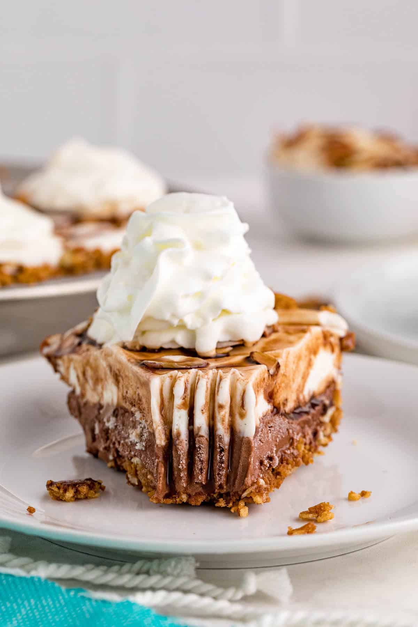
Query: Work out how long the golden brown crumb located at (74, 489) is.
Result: About 1.8 centimetres
